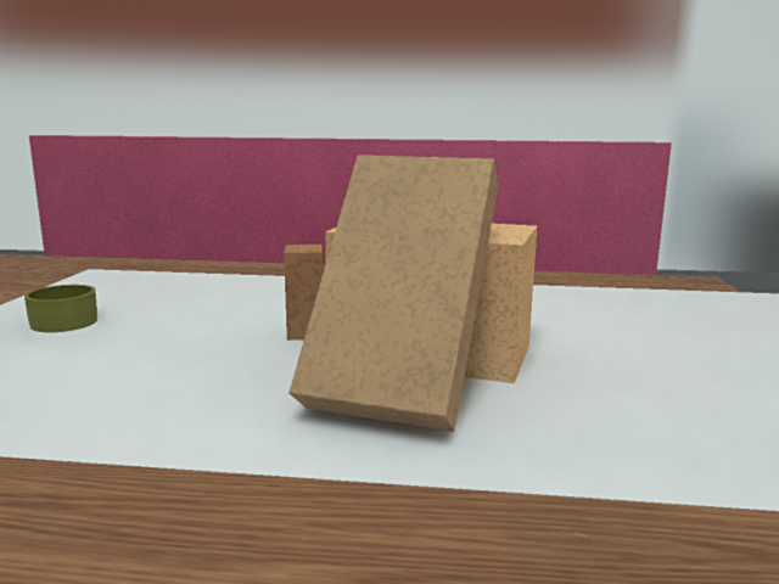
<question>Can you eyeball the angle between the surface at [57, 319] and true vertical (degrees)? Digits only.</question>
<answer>2</answer>
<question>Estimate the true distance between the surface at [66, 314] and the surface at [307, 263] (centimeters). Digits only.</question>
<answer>17.2</answer>
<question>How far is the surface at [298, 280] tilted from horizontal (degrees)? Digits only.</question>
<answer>90</answer>
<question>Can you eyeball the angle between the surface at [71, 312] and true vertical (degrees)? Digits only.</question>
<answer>1</answer>
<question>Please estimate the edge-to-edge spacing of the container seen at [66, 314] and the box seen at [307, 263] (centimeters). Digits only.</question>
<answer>13.9</answer>
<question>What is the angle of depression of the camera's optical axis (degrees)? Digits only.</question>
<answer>15</answer>
